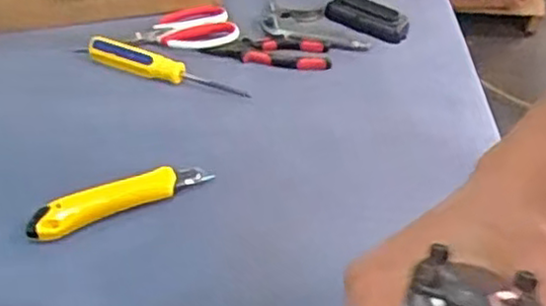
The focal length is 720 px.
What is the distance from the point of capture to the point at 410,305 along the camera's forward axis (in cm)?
22.6

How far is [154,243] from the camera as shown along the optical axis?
0.636 m

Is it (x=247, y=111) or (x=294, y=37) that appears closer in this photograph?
(x=247, y=111)

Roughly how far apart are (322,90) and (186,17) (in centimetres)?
21.6

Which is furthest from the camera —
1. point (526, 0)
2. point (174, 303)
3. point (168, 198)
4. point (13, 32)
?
point (526, 0)

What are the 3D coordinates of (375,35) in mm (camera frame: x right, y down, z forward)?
(133, -153, 922)

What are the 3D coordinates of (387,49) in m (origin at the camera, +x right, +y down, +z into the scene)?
(0.145, -0.131, 0.902)

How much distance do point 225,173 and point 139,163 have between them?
83mm

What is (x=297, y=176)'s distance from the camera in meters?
0.731

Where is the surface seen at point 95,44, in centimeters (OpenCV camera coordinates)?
(-20.6, -12.5, 83.8)

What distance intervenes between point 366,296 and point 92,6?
725 mm

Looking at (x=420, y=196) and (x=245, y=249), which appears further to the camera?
(x=420, y=196)

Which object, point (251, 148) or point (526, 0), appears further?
point (526, 0)

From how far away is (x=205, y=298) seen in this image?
1.970ft

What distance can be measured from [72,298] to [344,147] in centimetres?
32.4

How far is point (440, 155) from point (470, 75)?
0.466ft

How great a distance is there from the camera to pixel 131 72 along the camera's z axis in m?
0.832

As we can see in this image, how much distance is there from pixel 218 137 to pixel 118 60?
17.6 cm

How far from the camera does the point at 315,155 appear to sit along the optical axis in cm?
75.3

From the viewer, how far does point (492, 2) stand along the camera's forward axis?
2258 millimetres

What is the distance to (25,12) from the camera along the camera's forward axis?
0.876 meters

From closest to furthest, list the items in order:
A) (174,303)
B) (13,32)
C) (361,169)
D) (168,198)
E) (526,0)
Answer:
(174,303), (168,198), (361,169), (13,32), (526,0)

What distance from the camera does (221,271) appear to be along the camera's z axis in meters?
0.623
